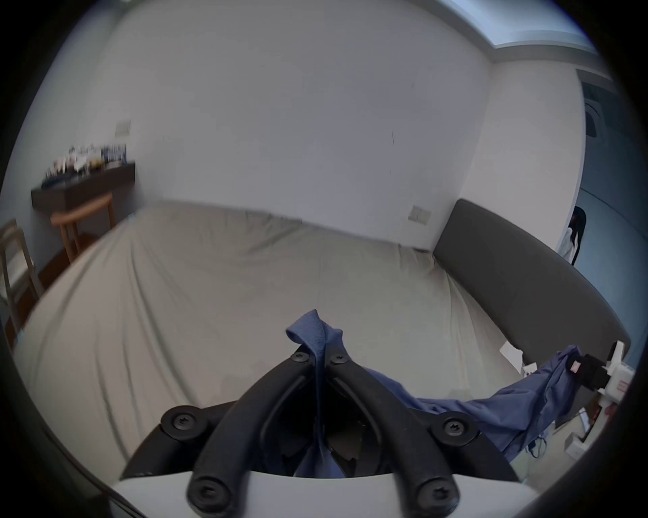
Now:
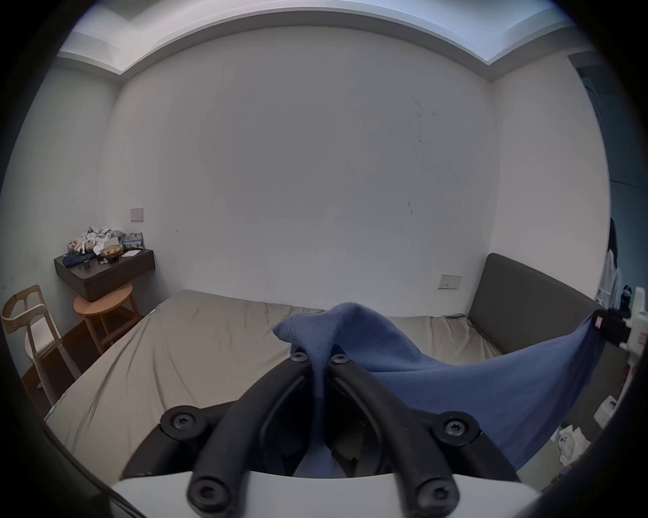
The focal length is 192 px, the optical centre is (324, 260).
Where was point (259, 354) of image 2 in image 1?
[239, 245]
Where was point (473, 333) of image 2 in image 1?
[438, 270]
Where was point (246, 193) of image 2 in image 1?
[242, 104]
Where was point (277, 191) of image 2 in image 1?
[272, 105]
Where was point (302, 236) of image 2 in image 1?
[289, 147]
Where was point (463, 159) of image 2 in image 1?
[447, 112]
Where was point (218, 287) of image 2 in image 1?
[198, 195]
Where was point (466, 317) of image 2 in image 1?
[431, 252]
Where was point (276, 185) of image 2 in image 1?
[272, 100]
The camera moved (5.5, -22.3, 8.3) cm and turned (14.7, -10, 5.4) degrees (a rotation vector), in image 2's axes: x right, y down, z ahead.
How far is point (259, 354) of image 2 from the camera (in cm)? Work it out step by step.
Match in image 1: (239, 245)
Lens distortion: too large to triangulate
Depth by eye ≈ 69.8 cm
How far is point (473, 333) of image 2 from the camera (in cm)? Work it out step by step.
Match in image 1: (438, 270)
Lens distortion: too large to triangulate
Depth by eye ≈ 91.6 cm
